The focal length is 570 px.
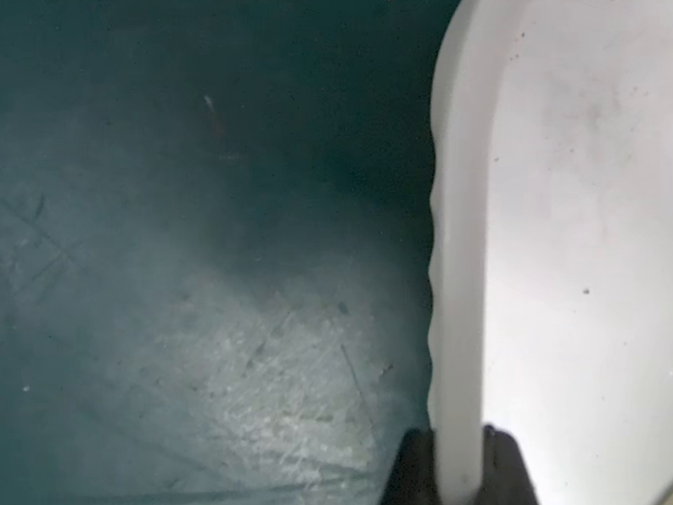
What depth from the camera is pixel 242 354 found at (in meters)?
0.143

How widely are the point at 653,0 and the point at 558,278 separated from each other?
65 millimetres

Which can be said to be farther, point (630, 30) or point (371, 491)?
point (371, 491)

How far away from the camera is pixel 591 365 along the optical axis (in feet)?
0.453

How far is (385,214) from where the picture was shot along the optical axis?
0.437 feet

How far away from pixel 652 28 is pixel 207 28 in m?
0.097

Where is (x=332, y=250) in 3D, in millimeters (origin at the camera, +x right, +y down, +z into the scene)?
(0, -1, 136)

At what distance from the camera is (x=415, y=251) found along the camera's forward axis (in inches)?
5.38

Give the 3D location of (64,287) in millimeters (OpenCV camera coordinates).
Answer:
(-54, 5, 136)

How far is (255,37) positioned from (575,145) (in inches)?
2.90

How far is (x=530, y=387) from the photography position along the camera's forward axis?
0.460 feet

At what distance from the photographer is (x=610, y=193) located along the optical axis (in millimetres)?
125

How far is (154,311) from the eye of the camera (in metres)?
0.139

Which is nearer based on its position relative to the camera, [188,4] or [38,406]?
[188,4]

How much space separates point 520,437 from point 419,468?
0.069 metres

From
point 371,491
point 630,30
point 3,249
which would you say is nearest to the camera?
point 630,30

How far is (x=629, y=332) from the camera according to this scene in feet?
0.444

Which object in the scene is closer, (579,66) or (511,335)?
(579,66)

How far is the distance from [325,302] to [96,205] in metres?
0.051

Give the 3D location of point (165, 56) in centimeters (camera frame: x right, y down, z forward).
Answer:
(-3.3, -3.8, 12.1)

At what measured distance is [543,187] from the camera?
0.125 m

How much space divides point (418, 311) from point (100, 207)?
72 mm

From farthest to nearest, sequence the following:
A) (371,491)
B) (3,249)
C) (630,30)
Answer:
(371,491) → (3,249) → (630,30)
